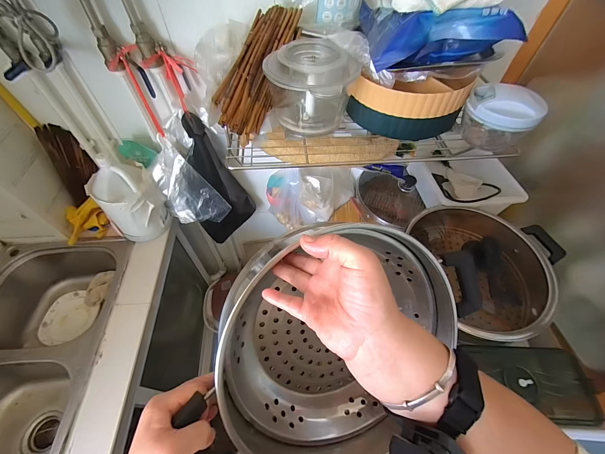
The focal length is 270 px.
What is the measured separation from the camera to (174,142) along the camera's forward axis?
2.507 feet

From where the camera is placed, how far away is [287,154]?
0.621 meters

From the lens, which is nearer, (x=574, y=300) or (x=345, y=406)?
(x=345, y=406)

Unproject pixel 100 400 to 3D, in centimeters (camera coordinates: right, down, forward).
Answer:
(-47.9, 40.9, 63.2)

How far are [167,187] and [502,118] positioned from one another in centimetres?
83.9

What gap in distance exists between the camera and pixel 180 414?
27.8cm

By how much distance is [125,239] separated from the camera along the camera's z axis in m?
0.893

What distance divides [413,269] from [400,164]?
0.357m

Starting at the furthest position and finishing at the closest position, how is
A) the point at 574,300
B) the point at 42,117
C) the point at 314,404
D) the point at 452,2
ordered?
1. the point at 42,117
2. the point at 574,300
3. the point at 314,404
4. the point at 452,2

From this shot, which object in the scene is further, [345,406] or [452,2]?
[345,406]

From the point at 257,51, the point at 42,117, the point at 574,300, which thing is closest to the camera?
the point at 257,51

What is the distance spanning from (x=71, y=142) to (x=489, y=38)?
107.6 cm

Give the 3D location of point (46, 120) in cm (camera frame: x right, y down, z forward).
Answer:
(-74.2, -31.0, 77.4)

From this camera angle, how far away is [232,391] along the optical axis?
0.328 m

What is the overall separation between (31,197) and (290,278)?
38.90 inches

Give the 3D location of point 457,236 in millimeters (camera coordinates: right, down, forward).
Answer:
(440, 28, 758)

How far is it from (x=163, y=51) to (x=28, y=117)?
490mm

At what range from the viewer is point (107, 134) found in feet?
2.653

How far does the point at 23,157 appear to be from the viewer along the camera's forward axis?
2.635ft

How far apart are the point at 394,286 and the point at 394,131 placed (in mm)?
293

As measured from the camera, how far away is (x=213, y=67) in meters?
0.455

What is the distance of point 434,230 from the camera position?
0.752 meters

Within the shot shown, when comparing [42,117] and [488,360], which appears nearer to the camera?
[488,360]
